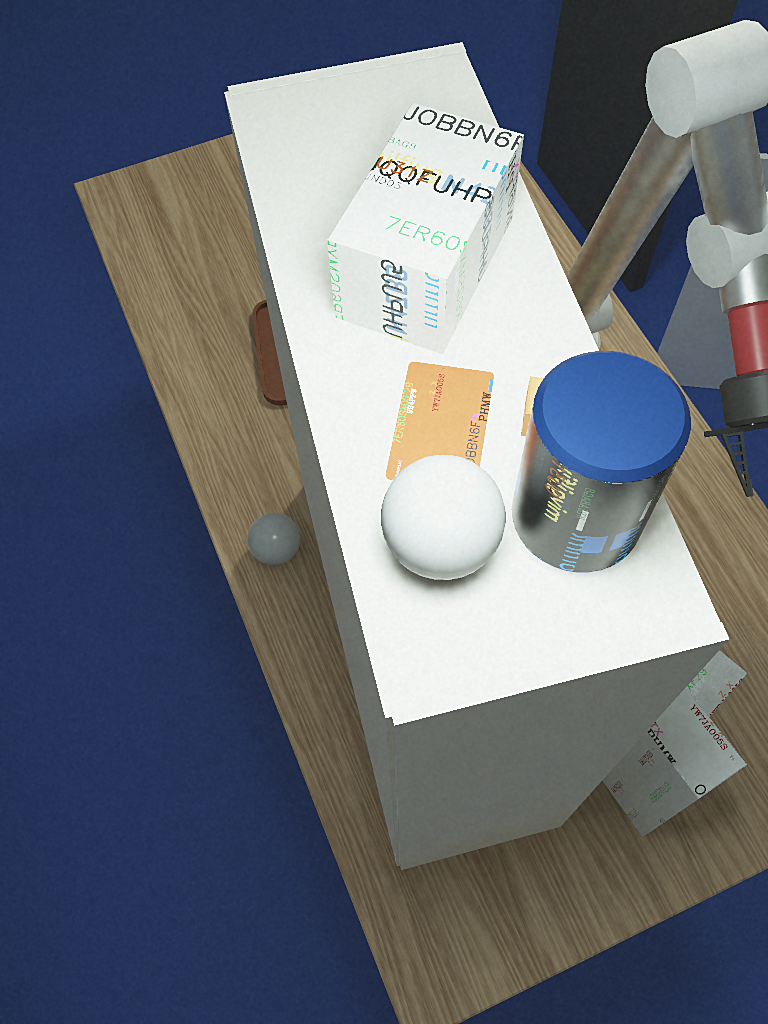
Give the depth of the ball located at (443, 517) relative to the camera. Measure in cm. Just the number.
46.8
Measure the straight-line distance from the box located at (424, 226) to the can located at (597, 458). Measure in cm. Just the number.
19.9
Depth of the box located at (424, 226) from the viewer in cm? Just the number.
54.6
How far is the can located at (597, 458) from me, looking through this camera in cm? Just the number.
42.8
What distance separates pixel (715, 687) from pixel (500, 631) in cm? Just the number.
71.2
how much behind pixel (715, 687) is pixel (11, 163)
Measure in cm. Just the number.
173.3
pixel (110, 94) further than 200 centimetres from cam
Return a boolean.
True
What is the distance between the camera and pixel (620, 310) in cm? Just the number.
138.3
